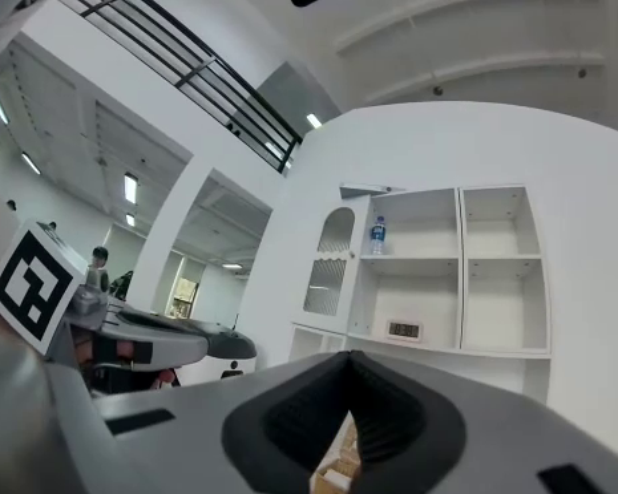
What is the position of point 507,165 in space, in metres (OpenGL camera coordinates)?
(1.029, 0.469, -0.711)

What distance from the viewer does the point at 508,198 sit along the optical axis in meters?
0.548

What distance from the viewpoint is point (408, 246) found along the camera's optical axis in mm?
924

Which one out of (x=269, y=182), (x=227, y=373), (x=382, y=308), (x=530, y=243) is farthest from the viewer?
(x=269, y=182)

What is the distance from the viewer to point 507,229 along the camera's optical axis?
2.063 feet

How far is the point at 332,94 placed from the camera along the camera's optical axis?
3.334m

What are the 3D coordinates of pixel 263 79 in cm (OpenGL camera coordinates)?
(-82.0, 260.9, -269.4)

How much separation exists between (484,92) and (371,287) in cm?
422.3

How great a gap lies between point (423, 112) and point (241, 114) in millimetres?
2381

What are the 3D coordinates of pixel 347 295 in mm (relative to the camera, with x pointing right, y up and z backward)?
(147, -190, -757)

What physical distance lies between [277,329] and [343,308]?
81.5 cm

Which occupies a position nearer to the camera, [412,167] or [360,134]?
[412,167]

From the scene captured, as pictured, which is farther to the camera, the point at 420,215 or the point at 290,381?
the point at 420,215

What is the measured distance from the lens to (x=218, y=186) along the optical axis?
235.8 centimetres

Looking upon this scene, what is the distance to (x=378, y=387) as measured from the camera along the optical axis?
7.6 cm

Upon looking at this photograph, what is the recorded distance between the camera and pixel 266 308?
5.158ft

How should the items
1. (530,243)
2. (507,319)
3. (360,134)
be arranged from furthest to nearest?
(360,134) → (507,319) → (530,243)

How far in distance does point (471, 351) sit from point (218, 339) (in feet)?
4.104

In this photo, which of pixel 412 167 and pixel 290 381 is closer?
pixel 290 381

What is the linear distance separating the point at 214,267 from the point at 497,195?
244.51 inches

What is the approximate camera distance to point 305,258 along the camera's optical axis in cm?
150.2

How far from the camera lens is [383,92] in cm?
344.8

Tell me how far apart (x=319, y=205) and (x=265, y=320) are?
1.025m
